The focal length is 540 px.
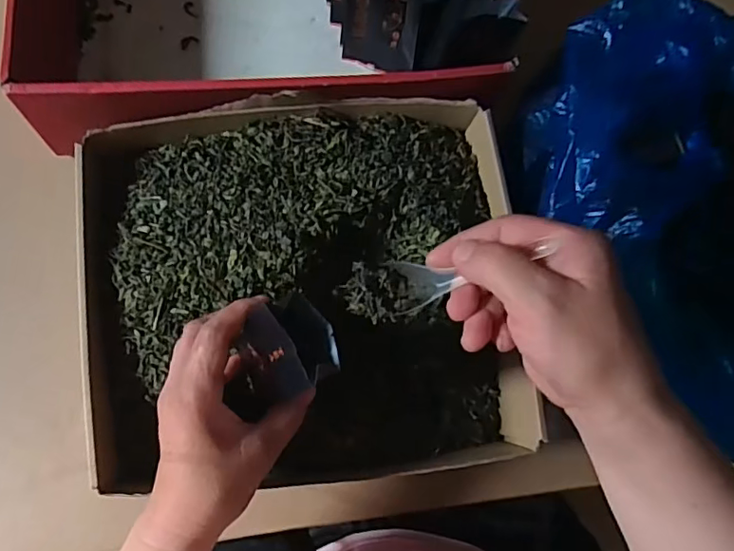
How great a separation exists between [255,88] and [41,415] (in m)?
0.33

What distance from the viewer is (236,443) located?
1.007 feet

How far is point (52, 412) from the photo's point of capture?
0.44 m

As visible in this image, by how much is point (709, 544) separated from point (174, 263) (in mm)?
360

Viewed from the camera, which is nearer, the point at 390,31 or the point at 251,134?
the point at 251,134

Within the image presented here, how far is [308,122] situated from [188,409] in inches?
9.89

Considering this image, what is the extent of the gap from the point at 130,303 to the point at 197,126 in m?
0.15

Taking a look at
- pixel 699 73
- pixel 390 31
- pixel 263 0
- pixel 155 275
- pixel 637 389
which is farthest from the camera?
pixel 263 0

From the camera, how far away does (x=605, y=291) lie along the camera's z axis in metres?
0.27

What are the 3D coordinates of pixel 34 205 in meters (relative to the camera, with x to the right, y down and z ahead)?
(-0.310, -0.065, 0.474)

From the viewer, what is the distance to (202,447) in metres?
0.30

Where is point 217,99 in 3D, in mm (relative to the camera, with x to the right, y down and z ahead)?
(-118, -137, 420)

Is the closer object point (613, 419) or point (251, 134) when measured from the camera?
point (613, 419)

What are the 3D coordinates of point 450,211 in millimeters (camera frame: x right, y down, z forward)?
(62, -49, 436)

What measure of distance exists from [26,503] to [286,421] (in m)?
0.26

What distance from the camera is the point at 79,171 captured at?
0.40 meters

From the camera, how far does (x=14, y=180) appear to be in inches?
18.55

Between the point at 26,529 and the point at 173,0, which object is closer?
the point at 26,529

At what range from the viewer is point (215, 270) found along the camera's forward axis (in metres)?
0.40

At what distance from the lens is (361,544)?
17.26 inches

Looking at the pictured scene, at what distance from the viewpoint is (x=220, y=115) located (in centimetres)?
42.8

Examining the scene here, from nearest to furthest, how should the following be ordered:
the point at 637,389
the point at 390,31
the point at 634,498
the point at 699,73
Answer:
the point at 637,389 < the point at 634,498 < the point at 699,73 < the point at 390,31

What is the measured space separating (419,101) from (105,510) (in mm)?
427
